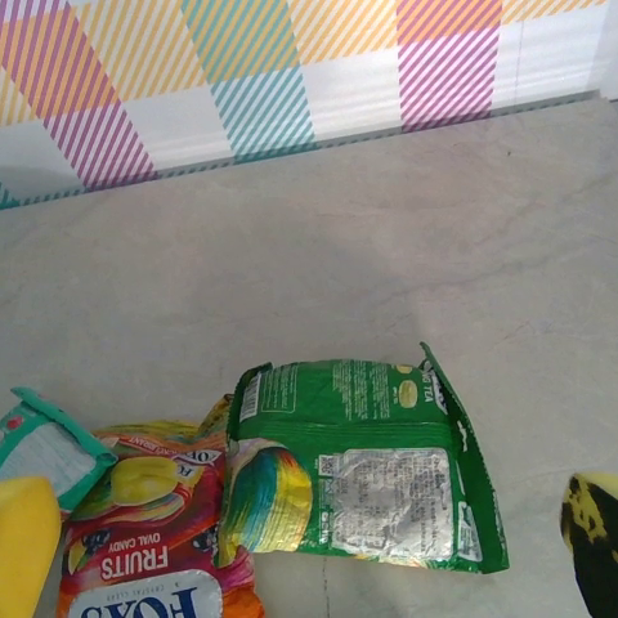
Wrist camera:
[INFO] the green packet at pixel 355,460_width: 0.145m
[INFO] the green packet at pixel 355,460 to the teal packet at pixel 36,440 dist: 0.202m
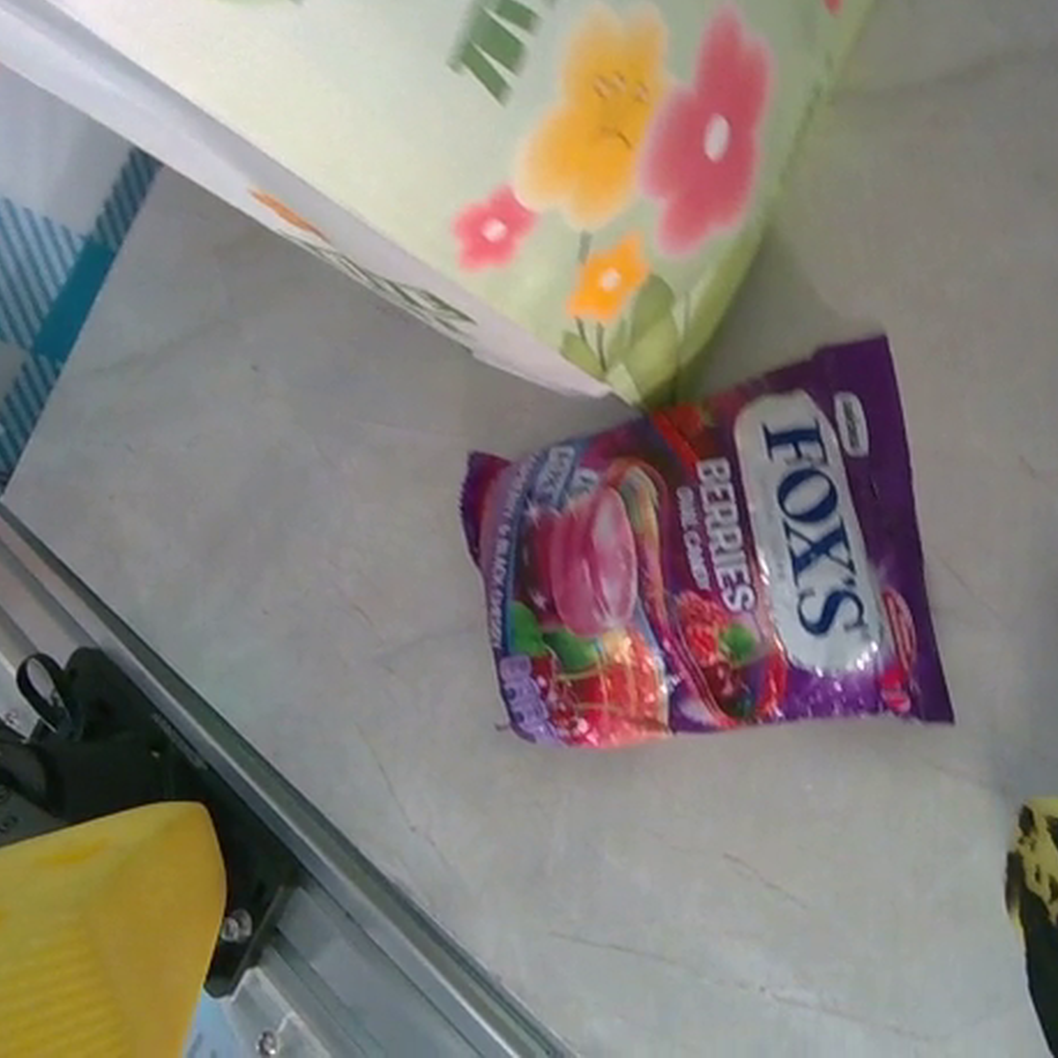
[INFO] the purple foil snack packet at pixel 703,567_width: 0.146m
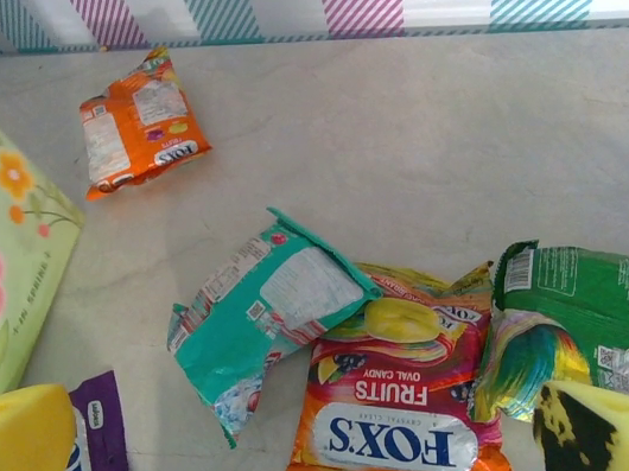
[INFO] the orange packet at pixel 143,132_width: 0.111m
